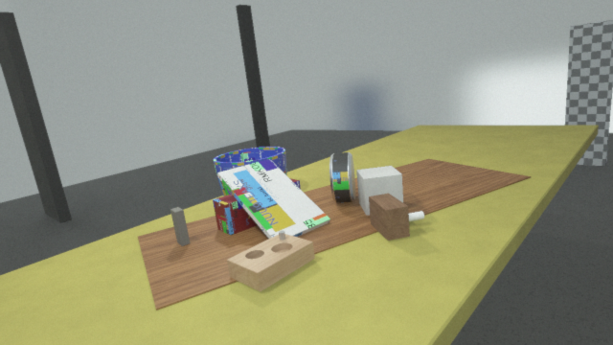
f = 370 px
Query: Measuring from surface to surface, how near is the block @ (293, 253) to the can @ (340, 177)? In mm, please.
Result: 146
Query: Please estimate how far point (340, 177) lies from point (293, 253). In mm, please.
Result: 201
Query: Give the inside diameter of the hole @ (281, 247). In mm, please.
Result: 26
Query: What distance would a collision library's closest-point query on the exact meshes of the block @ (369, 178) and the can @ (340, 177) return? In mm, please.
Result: 7
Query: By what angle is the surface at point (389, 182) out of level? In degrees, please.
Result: 90
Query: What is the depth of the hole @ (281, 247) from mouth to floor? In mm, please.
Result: 9
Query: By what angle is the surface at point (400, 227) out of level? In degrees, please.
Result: 90
